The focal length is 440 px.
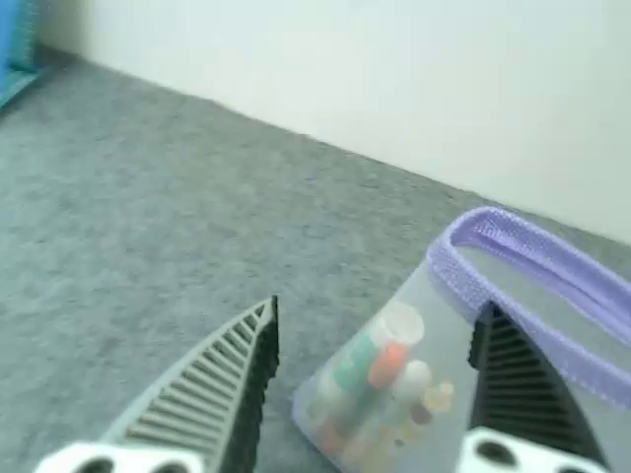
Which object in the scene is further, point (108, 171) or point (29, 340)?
point (108, 171)

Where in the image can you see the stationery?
[380,370]

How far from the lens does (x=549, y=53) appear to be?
419 millimetres

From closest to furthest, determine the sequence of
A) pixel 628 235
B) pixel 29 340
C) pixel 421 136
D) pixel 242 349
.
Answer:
pixel 242 349
pixel 29 340
pixel 421 136
pixel 628 235

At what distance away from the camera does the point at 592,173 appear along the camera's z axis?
1.667 feet

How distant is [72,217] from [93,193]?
0.029 m

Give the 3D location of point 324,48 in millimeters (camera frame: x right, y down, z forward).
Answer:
(11, -183, 435)

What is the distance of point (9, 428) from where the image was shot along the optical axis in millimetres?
242

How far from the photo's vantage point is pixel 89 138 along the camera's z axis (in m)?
0.396

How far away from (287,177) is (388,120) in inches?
5.19

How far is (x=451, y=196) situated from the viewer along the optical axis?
51.5cm

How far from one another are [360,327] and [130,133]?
27.4 centimetres

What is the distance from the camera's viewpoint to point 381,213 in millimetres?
457

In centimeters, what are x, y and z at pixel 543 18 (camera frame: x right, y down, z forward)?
(20.5, -19.5, 39.7)

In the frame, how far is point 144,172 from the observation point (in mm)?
390

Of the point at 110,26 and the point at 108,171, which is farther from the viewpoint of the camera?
the point at 110,26

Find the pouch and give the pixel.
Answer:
[513,260]

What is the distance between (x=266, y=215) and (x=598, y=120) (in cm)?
35.7

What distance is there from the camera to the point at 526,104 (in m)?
0.457
